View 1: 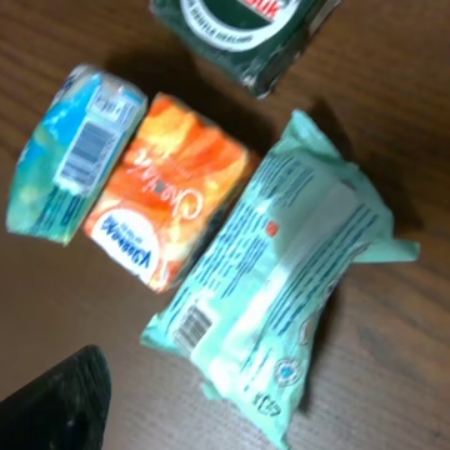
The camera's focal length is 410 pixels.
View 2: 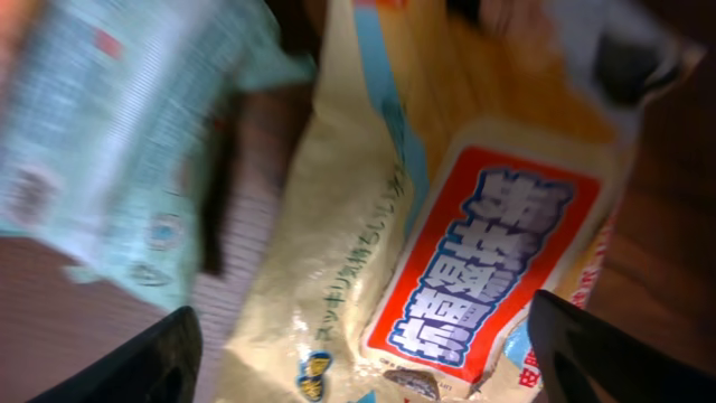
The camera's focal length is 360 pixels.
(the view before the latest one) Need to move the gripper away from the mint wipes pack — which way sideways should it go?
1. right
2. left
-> 2.
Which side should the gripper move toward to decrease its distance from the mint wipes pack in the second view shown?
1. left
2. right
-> 1.
